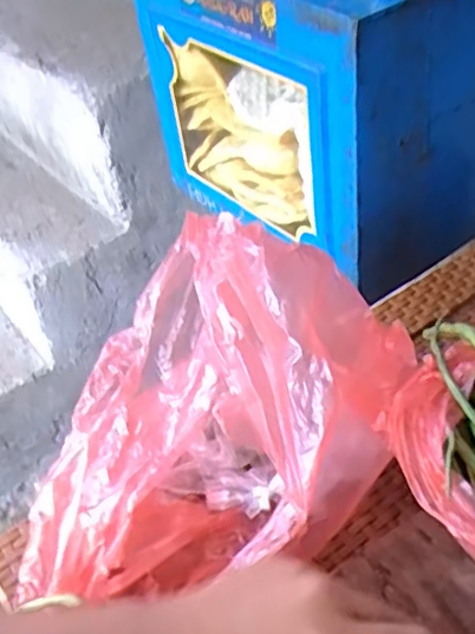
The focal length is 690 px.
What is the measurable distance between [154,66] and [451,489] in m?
0.84

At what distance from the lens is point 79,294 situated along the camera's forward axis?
1377mm

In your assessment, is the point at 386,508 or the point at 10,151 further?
the point at 10,151

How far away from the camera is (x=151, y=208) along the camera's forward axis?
1.31m

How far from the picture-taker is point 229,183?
1014 mm

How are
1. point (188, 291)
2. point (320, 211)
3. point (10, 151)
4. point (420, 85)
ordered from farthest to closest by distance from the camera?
point (10, 151)
point (320, 211)
point (420, 85)
point (188, 291)

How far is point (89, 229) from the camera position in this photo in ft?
4.70

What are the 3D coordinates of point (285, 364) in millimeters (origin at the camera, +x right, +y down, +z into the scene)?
(31, 30, 445)

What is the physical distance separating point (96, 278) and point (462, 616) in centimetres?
104.9

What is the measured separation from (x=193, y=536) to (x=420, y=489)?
16.6cm

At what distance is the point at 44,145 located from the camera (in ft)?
5.06

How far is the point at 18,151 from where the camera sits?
170.7 cm

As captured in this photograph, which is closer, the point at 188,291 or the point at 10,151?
the point at 188,291

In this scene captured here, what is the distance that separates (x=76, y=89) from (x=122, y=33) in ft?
0.62

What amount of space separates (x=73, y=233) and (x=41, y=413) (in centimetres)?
37.9

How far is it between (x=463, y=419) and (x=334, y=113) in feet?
1.30

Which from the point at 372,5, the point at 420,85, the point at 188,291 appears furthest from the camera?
the point at 420,85

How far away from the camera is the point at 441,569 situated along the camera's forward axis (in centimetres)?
48.5

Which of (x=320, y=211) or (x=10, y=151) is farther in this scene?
(x=10, y=151)

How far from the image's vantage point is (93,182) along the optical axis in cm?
138.6

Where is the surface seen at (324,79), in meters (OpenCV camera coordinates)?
(0.092, -0.251, 0.714)

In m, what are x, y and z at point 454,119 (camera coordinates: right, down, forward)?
(0.261, -0.238, 0.812)

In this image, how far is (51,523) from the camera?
0.52 metres
